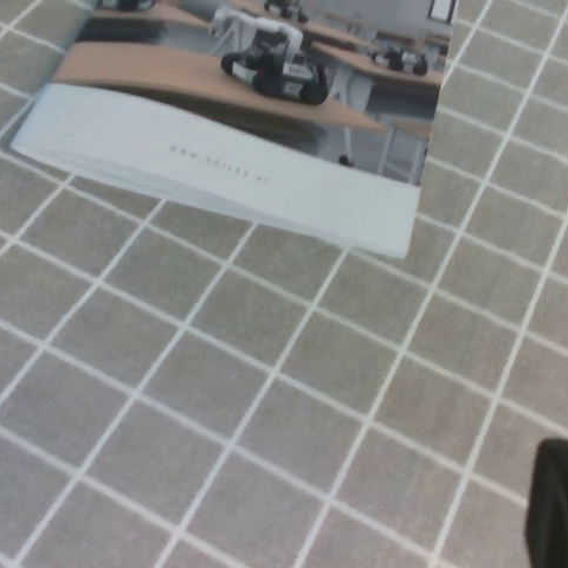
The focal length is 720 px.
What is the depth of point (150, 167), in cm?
36.6
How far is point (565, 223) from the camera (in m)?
0.394
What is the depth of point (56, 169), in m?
0.374
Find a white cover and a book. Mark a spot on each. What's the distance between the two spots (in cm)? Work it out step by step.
White cover: pixel (131, 142), depth ≈ 37.2 cm
Book: pixel (276, 113), depth ≈ 39.7 cm
Offset across the image ≈ 7.7 cm
Depth offset = 39.7 - 37.2 = 2.5 cm
Distance = sqrt(offset across the image^2 + depth offset^2) = sqrt(7.7^2 + 2.5^2) = 8.1 cm
